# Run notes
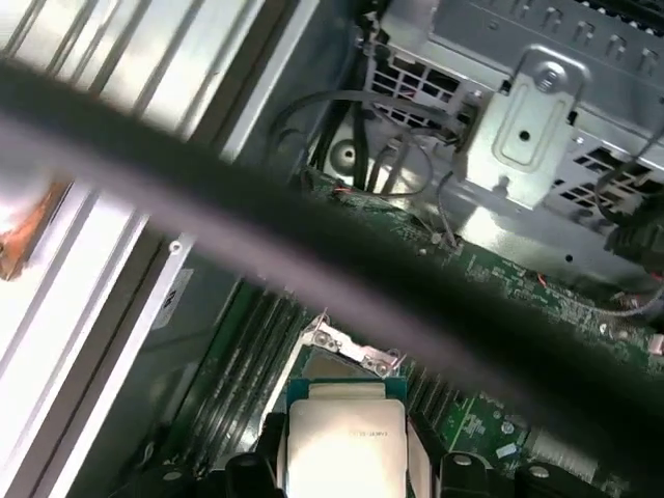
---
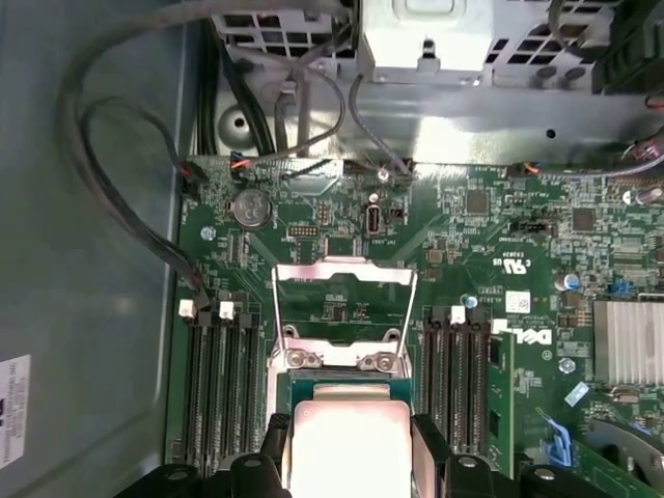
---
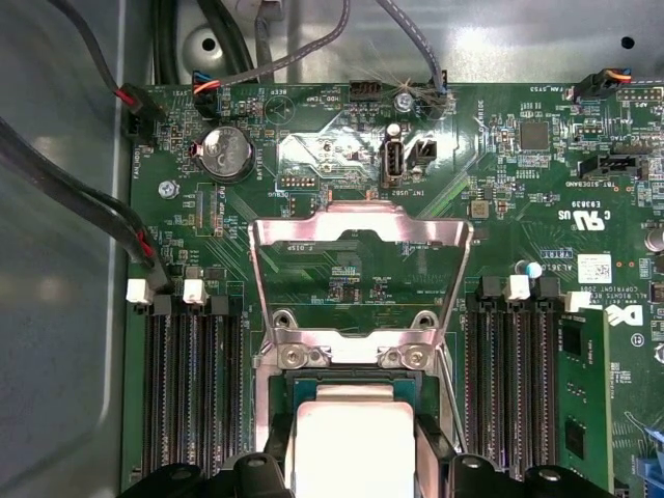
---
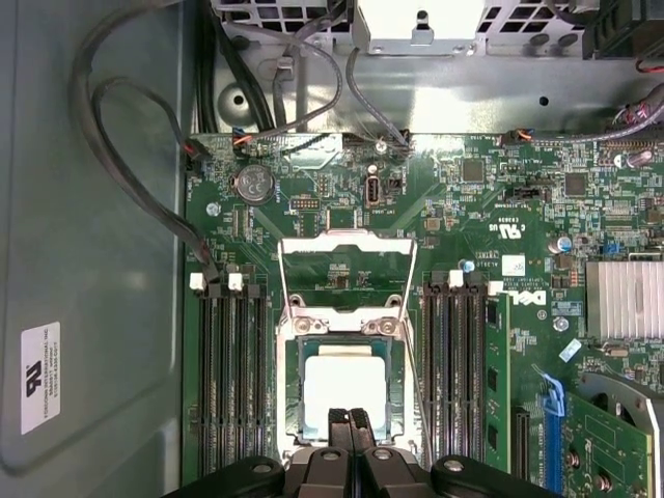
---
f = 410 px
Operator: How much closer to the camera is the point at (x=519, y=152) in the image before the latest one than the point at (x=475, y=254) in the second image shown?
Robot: 0.059m.
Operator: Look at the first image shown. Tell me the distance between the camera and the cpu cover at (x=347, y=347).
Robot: 0.282m.
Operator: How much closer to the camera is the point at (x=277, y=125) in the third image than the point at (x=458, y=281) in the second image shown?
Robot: 0.055m.
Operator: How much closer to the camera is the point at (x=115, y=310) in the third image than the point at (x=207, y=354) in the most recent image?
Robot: 0.067m.
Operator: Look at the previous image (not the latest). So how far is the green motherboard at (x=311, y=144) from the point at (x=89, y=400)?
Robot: 0.125m.
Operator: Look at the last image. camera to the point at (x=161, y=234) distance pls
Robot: 0.207m.
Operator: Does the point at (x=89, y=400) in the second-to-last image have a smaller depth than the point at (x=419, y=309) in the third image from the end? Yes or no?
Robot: Yes.
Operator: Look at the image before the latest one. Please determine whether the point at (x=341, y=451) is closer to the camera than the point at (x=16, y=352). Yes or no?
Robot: No.
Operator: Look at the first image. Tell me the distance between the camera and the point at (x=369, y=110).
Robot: 0.317m.
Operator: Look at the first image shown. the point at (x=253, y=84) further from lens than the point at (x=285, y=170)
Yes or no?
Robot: No.
